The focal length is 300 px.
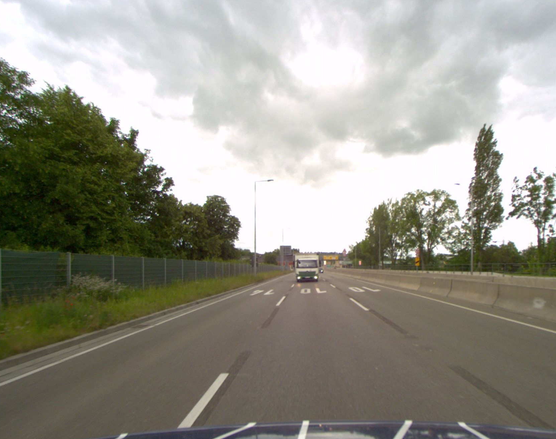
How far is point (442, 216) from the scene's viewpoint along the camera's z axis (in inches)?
2215

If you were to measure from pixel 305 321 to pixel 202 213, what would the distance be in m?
41.7

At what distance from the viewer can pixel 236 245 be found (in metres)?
54.6

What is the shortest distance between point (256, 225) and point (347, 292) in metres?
18.3

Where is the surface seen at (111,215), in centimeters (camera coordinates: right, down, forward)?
(-1078, -9, 2132)

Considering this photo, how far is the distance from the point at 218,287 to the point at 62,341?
13.9 metres

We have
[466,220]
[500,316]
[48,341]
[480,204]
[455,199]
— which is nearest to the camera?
[48,341]

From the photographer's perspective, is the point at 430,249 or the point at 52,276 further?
the point at 430,249

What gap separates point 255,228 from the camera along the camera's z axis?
3448 cm

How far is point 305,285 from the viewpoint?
84.3ft

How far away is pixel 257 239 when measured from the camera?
34.6 meters

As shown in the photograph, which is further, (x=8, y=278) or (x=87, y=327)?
(x=8, y=278)

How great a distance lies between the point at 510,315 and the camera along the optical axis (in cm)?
808

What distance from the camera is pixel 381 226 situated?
76523mm

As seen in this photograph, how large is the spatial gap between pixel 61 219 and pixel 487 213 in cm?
4443

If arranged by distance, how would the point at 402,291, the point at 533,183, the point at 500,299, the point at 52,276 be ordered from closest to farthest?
the point at 500,299 → the point at 52,276 → the point at 402,291 → the point at 533,183

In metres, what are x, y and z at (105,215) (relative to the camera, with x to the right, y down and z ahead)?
(-10.89, -0.05, 20.90)

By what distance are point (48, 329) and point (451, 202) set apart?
197 ft

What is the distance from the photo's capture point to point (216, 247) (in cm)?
4777

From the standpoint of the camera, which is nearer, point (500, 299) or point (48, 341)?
point (48, 341)

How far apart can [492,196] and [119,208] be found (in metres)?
41.6

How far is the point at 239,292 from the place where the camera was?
21060 mm

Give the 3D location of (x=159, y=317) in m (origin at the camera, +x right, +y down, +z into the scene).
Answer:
(-3.97, 3.35, 10.32)
